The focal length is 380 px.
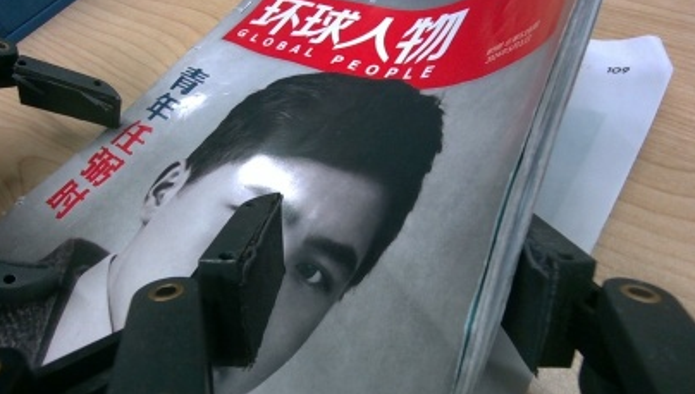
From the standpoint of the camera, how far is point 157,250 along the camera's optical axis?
141 mm

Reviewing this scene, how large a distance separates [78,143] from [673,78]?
0.882 feet

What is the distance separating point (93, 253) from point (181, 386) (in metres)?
0.129

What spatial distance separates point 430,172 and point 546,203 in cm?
4.6

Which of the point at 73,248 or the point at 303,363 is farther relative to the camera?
the point at 73,248

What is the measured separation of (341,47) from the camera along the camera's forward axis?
0.181 meters

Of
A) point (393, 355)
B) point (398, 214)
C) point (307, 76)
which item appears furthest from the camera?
point (307, 76)

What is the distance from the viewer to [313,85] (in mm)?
171

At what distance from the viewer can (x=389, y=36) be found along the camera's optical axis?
6.97 inches

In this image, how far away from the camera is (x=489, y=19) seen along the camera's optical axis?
160 millimetres

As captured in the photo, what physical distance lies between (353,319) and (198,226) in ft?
0.261

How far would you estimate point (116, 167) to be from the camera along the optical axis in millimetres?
170

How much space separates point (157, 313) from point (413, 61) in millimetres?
145

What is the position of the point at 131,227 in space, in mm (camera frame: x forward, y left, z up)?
(150, 87, -13)

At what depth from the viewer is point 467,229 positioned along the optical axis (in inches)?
3.73

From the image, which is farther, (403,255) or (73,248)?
(73,248)

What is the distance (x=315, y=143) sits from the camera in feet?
0.494

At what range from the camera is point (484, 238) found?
3.62 inches

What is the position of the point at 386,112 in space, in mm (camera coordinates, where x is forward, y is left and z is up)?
(148, -15, 33)

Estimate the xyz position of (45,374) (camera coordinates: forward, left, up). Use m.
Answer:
(0.057, 0.047, -0.027)

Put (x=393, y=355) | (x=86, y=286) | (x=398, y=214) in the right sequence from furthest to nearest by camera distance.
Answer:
(x=86, y=286) → (x=398, y=214) → (x=393, y=355)

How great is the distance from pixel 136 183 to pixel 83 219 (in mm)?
26
